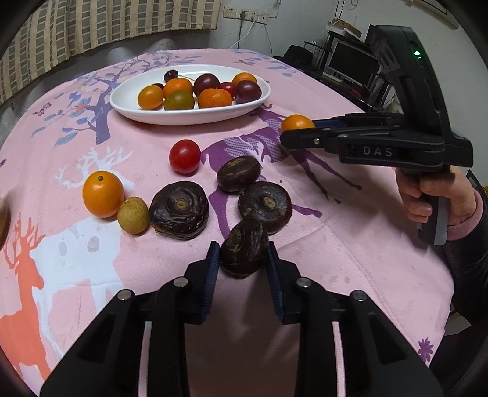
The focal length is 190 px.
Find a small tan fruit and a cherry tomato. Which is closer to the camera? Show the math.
Small tan fruit: at (133, 215), depth ≈ 11.4 cm
Cherry tomato: at (184, 156), depth ≈ 15.4 cm
Depths: 11.4 < 15.4
Closer to the camera: small tan fruit
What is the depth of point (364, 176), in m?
0.213
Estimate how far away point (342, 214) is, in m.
0.167
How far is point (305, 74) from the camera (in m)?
0.449
